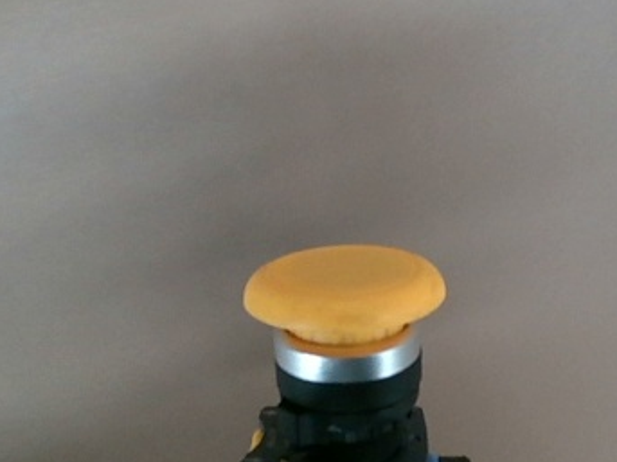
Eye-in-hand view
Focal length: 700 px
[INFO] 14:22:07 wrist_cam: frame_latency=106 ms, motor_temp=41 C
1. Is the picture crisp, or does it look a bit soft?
A bit soft and grainy.
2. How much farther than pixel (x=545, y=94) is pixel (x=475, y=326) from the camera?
~4.4 cm
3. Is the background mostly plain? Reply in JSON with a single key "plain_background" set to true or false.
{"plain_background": true}
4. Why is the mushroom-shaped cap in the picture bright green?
It isn't green; it's yellow-orange.
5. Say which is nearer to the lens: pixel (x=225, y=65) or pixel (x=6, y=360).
pixel (x=225, y=65)
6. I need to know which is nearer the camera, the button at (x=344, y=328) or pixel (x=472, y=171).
the button at (x=344, y=328)
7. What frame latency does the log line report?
106 ms
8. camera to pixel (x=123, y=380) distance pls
~38.6 cm
